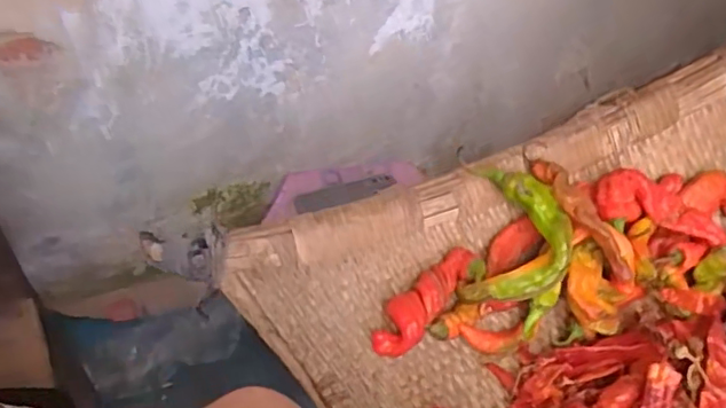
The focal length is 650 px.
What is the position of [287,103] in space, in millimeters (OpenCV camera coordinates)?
(-106, -141, 913)

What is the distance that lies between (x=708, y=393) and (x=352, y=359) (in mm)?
258

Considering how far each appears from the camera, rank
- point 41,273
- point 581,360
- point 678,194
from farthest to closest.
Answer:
point 41,273 > point 678,194 > point 581,360

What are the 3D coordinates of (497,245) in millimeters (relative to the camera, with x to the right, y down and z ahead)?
(115, 36, 553)

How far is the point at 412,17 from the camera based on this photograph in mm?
940

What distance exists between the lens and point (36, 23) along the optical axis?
68.9cm

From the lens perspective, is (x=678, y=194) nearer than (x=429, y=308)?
No

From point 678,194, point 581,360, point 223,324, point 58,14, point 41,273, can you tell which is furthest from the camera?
point 223,324

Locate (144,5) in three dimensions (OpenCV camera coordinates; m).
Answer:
(-0.247, -0.225, 0.735)

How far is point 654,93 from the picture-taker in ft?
1.93

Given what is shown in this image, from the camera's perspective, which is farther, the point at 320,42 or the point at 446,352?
the point at 320,42

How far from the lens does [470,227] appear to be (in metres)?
0.57

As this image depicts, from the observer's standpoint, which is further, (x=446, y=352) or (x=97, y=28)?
(x=97, y=28)

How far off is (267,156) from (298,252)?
439mm

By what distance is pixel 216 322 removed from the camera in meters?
0.99

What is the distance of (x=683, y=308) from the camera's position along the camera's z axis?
531 millimetres

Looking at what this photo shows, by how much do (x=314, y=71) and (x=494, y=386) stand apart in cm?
54.4

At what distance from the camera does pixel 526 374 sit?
496mm

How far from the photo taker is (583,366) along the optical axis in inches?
19.45

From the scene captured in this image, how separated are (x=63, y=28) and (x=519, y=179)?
514mm

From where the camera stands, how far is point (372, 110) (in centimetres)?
100.3

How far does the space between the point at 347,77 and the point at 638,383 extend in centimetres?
60.7
